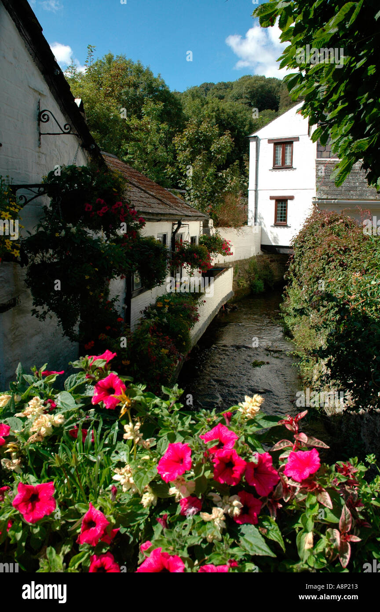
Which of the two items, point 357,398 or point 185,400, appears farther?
point 185,400

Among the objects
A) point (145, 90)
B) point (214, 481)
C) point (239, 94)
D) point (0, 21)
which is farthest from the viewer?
point (239, 94)

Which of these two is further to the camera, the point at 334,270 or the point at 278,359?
the point at 278,359

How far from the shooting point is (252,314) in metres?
17.4

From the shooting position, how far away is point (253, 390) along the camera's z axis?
389 inches

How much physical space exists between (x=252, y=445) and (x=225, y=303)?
52.8 feet

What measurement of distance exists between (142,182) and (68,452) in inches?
485

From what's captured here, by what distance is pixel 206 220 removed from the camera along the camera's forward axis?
20.0m

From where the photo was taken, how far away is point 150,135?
70.5 feet

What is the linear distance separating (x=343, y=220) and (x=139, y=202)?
5.20 m

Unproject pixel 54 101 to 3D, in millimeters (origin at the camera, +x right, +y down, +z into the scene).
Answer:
(-1882, -2827, 5711)

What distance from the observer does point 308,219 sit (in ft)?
40.1

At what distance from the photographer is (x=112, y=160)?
484 inches

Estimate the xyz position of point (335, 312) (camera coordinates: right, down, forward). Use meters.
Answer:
(2.22, 0.10, 6.29)

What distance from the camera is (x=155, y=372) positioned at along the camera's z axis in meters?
6.32

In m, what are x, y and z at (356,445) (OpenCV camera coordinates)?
(2.04, 1.71, 5.04)

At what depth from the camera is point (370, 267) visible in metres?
7.05

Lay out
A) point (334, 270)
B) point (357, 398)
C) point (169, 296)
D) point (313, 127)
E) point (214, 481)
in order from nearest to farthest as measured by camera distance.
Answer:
point (214, 481), point (357, 398), point (334, 270), point (169, 296), point (313, 127)

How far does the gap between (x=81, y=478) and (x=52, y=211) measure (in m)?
3.33

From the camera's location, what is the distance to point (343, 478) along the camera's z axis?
6.52 ft

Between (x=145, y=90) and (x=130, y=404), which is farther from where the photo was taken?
(x=145, y=90)

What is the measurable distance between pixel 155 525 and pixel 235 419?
63cm

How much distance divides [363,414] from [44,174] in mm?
5636
